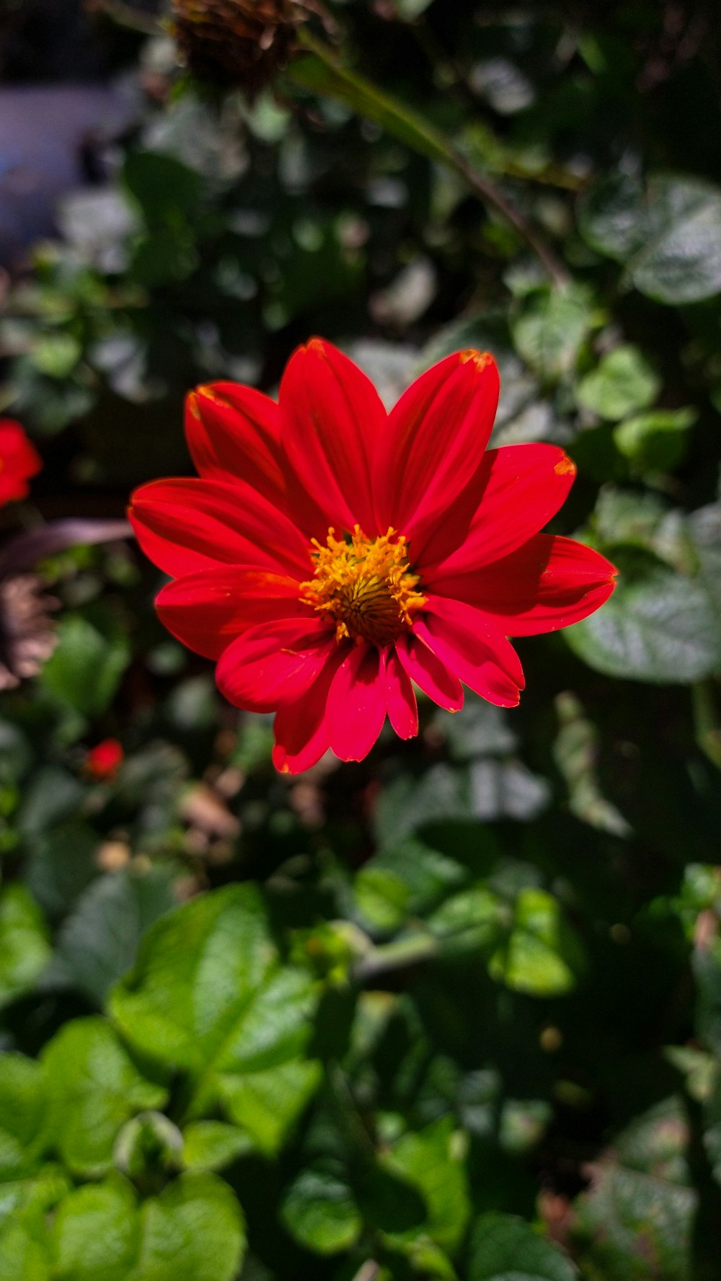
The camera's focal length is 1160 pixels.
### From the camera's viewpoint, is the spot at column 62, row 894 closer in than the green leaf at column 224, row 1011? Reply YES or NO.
NO.

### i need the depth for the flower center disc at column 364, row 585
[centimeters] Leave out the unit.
18.0

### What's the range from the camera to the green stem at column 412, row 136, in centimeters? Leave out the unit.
17.8

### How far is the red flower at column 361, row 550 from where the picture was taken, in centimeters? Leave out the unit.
18.5

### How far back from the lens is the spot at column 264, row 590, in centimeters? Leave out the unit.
17.6

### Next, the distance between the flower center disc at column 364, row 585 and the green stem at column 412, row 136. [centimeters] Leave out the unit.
6.9

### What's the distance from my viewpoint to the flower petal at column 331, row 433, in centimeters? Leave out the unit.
17.3

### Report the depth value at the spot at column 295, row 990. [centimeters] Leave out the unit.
20.3

